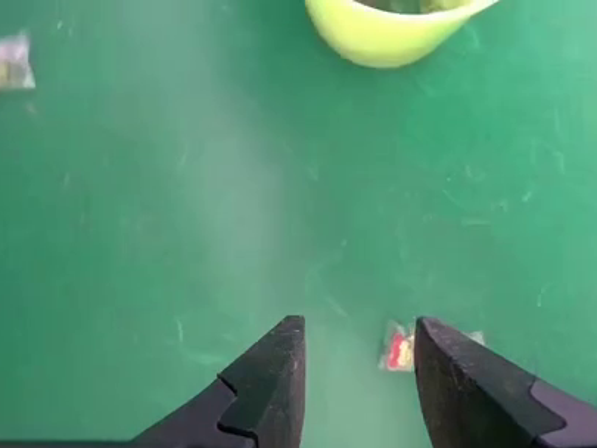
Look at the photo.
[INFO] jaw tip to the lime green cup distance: 8.7 in
